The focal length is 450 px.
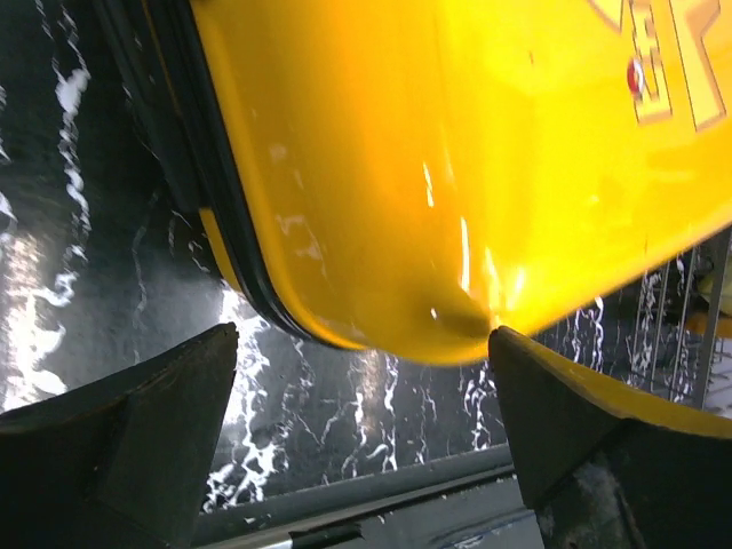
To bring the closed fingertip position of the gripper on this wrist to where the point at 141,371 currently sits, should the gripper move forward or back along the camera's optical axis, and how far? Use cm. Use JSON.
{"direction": "back", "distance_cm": 4.9}

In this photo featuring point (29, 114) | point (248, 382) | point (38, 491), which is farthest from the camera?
point (248, 382)

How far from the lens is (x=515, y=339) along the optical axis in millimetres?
129

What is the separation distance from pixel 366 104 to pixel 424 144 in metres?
0.02

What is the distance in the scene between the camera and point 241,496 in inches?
14.26

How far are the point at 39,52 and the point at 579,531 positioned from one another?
0.35m

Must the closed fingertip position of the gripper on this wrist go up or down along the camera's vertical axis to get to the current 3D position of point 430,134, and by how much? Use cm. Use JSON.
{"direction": "up", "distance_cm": 6.3}

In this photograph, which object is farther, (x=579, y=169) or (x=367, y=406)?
(x=367, y=406)

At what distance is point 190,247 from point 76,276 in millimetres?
73

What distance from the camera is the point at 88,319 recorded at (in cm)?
29.2

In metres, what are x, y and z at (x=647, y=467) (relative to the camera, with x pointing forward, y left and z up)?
(0.066, -0.042, -0.028)

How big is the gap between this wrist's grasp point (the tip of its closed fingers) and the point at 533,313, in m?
0.07

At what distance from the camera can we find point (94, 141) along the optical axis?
28.3cm

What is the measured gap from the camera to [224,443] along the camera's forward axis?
0.35 m

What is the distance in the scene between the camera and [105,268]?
29.4cm

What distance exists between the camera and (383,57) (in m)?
0.13

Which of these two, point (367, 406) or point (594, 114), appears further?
point (367, 406)

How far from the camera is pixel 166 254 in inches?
12.32

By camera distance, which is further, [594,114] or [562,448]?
[594,114]

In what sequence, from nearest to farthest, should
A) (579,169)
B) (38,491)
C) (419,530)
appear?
(38,491) → (579,169) → (419,530)

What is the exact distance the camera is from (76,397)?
8.5cm

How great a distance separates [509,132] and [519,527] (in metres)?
0.56

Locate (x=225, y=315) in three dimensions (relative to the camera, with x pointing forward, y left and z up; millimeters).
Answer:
(340, 108, -28)

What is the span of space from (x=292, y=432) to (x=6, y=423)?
1.085 feet

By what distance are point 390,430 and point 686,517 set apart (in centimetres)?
39.2

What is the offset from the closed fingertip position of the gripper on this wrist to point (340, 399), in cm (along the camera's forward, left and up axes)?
(25.2, 2.3, -9.0)

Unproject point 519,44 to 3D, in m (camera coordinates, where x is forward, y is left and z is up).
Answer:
(0.149, -0.051, 0.079)
